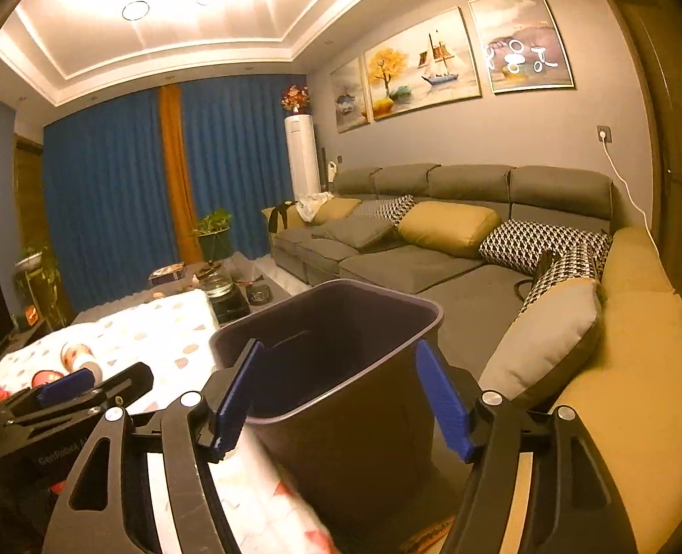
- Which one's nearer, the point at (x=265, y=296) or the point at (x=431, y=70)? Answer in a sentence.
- Comparing the point at (x=265, y=296) and the point at (x=431, y=70), the smaller distance from the camera belongs to the point at (x=265, y=296).
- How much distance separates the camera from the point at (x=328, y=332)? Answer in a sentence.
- The z-distance from the camera to the point at (x=328, y=332) is 44.6 cm.
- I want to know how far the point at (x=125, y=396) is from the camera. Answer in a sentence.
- The estimated depth of the point at (x=125, y=396) from the camera is 10.0 cm.
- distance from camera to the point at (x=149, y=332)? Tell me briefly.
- The depth of the point at (x=149, y=332) is 45.6 cm.
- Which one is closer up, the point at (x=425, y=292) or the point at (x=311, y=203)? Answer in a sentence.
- Between the point at (x=425, y=292) and the point at (x=311, y=203), the one more in the foreground is the point at (x=425, y=292).
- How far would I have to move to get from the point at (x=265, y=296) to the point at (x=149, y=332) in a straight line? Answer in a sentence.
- Between the point at (x=265, y=296) and the point at (x=149, y=332), the distance is 69.5 cm.
